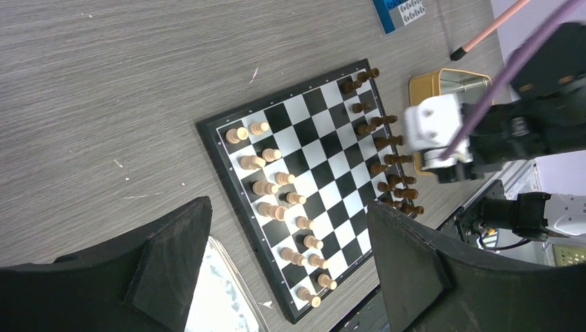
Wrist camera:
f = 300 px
What side-to-side motion aligns the claw with the board at pixel (330, 155), in metres? Return JSON. Use signs: + is right. Answer: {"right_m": 0.057}
how far left or right do the fingers have to go to be in line with the dark brown pawn at pixel (348, 86)
Use metres. Return JSON. Positive means right. Answer: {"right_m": 0.084}
what's the forward distance to the dark brown pawn at pixel (348, 86) from the fingertips along the tool axis
Use metres. Return JSON. Answer: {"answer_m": 0.282}
remaining fingertip advance to the board at pixel (330, 155), in metres? Return JSON. Answer: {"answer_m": 0.200}
